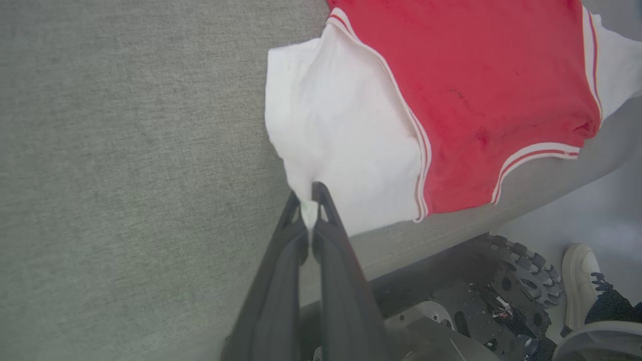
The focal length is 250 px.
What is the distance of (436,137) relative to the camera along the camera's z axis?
0.621 ft

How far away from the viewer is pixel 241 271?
15.5cm

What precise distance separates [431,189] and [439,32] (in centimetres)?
13.5

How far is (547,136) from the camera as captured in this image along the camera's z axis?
241 millimetres

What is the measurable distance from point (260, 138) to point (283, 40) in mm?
71

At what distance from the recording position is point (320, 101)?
0.163 meters

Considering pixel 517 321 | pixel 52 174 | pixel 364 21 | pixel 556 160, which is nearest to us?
pixel 52 174

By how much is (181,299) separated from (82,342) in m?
0.055

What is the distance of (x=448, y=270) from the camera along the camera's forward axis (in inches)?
18.70

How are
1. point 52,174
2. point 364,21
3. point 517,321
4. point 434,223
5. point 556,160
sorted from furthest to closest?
point 517,321, point 556,160, point 434,223, point 364,21, point 52,174

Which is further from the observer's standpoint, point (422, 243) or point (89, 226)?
point (422, 243)

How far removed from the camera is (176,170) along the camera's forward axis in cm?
14.5

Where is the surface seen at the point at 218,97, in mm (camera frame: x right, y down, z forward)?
(-64, -47, 155)

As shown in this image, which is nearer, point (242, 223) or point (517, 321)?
point (242, 223)

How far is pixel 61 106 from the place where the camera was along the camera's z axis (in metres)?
0.131

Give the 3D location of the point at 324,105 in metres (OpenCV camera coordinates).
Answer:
(0.003, -0.045, 0.164)

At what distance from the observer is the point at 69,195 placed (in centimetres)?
12.9

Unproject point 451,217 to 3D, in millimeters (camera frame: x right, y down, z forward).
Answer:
(116, 40, 216)

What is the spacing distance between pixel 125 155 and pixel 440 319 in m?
0.495

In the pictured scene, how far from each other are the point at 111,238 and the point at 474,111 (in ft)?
0.894

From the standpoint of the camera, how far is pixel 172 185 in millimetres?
144

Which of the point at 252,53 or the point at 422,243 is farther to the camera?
the point at 422,243

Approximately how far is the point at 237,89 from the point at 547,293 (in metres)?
0.628
